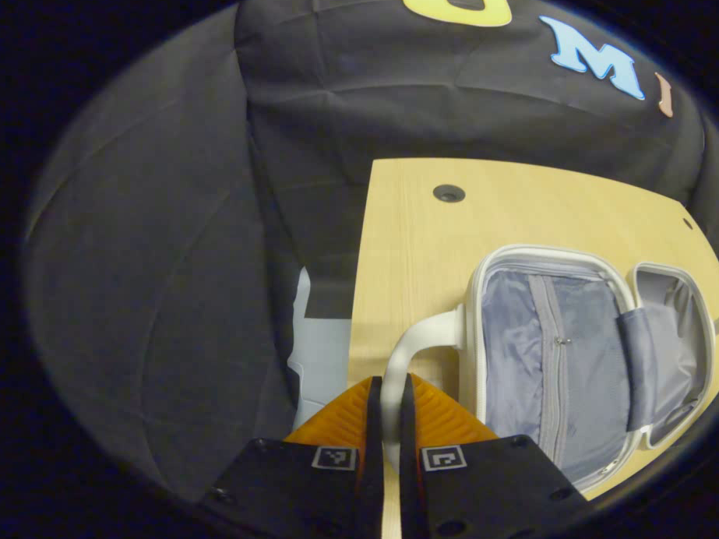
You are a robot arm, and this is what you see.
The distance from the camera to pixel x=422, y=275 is fourteen inches.
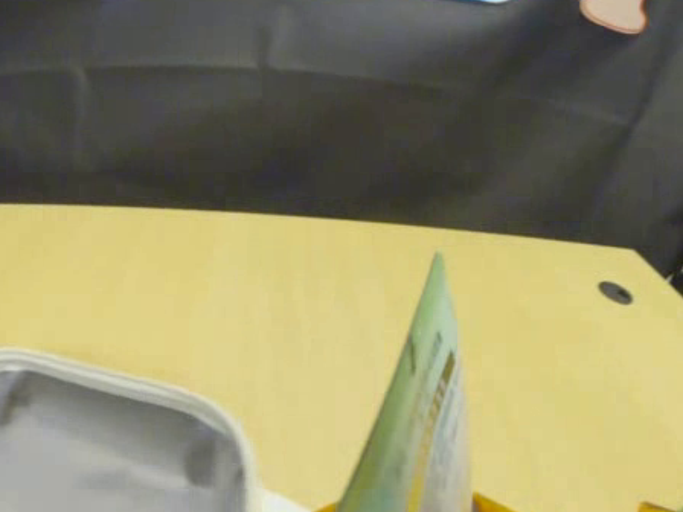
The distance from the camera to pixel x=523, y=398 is nineteen inches.
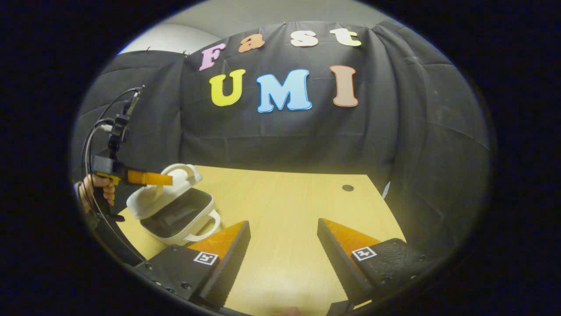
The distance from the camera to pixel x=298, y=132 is thirty-four inches.
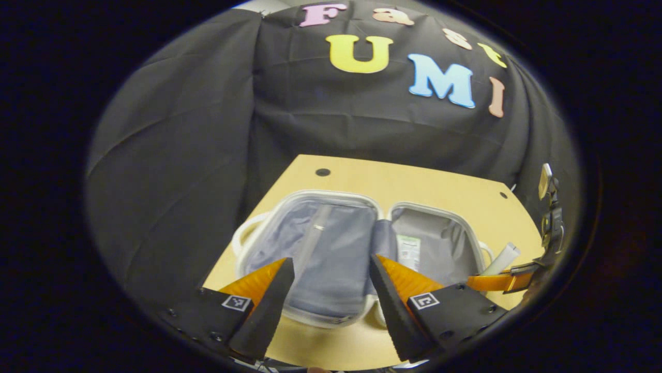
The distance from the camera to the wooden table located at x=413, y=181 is twenty-six inches.
